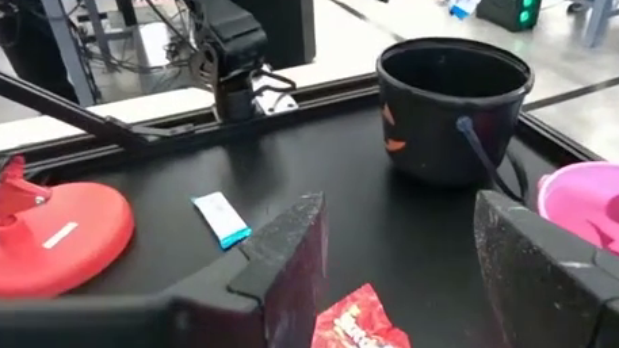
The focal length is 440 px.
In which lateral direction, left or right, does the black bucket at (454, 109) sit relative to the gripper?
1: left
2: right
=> 2: right
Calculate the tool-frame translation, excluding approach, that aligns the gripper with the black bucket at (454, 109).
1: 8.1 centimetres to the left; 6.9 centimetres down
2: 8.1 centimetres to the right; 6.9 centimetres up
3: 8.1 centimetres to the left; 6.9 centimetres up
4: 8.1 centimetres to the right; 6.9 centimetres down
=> 4: 8.1 centimetres to the right; 6.9 centimetres down
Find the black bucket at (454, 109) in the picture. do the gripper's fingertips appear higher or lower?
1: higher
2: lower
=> 2: lower
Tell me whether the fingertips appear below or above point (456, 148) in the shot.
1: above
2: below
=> 2: below
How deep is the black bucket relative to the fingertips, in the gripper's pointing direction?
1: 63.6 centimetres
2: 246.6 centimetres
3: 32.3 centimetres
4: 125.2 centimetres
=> 3: 32.3 centimetres
